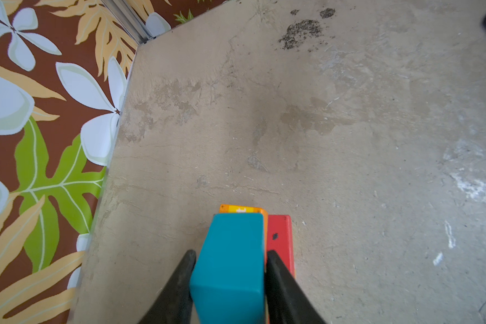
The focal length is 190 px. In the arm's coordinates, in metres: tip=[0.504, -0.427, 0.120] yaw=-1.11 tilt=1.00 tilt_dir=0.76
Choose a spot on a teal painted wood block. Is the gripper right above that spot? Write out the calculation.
Teal painted wood block: pixel (228, 273)
Where the gripper would land: (228, 263)
Error right in the image ≈ 0.006 m
Error up in the image ≈ -0.003 m
Image right, in the arm's axes = (cos(yaw), sin(yaw)) = (cos(-1.11), sin(-1.11)) = (0.445, -0.896)
Image up, in the arm's axes = (-sin(yaw), cos(yaw)) = (0.896, 0.445)
Move = error right × image right + error up × image up = 0.006 × (0.445, -0.896) + (-0.003) × (0.896, 0.445) = (0.000, -0.007) m
Goal = tip + move = (0.504, -0.427) + (0.000, -0.007) = (0.504, -0.434) m
Distance to move = √(0.000² + (-0.007)²) = 0.007 m
Lined up (within 0.02 m)? 0.007 < 0.02, so yes
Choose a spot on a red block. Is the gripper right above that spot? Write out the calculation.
Red block: pixel (279, 242)
Where the gripper would land: (228, 263)
Error right in the image ≈ 0.020 m
Error up in the image ≈ 0.010 m
Image right, in the arm's axes = (cos(yaw), sin(yaw)) = (cos(-1.11), sin(-1.11)) = (0.445, -0.896)
Image up, in the arm's axes = (-sin(yaw), cos(yaw)) = (0.896, 0.445)
Move = error right × image right + error up × image up = 0.020 × (0.445, -0.896) + 0.010 × (0.896, 0.445) = (0.018, -0.013) m
Goal = tip + move = (0.504, -0.427) + (0.018, -0.013) = (0.522, -0.440) m
Distance to move = √(0.018² + (-0.013)²) = 0.022 m
Lined up (within 0.02 m)? 0.022 ≥ 0.02, so no
